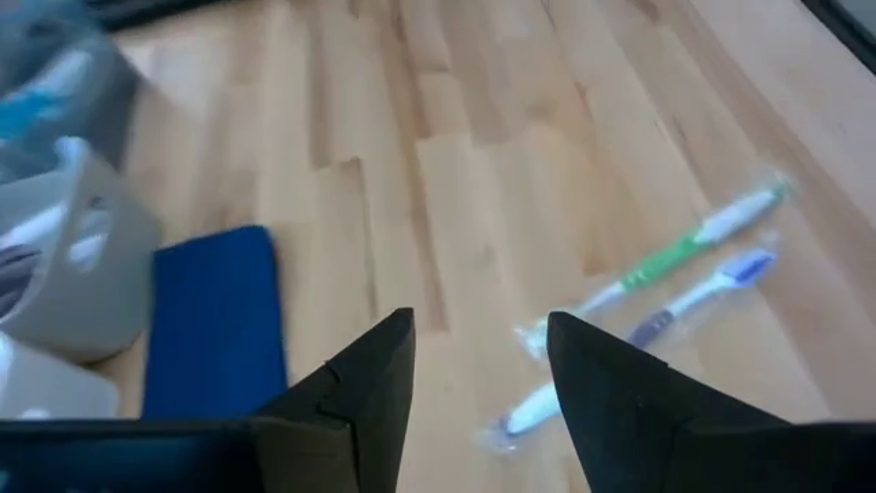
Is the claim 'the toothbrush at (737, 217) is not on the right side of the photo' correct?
No

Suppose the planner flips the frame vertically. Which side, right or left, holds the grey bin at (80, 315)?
Left

